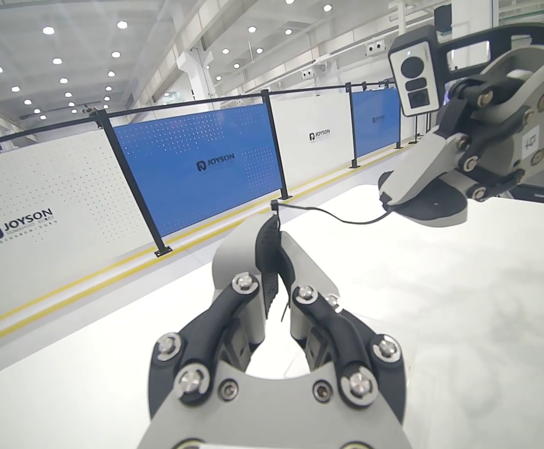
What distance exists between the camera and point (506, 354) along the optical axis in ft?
0.621

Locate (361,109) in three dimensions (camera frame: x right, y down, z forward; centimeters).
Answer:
(127.4, -164.3, 323.8)

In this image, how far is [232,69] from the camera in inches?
210.23

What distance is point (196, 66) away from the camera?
14.264 feet

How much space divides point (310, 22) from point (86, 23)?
4.132 meters

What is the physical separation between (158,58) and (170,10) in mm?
883

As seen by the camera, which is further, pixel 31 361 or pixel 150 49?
pixel 150 49

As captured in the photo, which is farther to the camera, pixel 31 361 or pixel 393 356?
pixel 31 361

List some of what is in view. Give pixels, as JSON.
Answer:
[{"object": "strap", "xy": [359, 223]}]

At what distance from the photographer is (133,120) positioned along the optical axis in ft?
6.069

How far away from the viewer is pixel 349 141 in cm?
325.1

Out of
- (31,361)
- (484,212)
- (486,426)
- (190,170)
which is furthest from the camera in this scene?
(190,170)

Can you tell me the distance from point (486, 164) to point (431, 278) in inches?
8.22

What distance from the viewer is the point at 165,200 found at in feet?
6.589

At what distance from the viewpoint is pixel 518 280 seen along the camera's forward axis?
26.2 centimetres

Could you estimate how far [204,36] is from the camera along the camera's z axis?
4412 mm

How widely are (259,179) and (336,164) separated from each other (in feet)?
4.201

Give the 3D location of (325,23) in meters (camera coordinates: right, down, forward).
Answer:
(1.120, -4.281, 4.718)
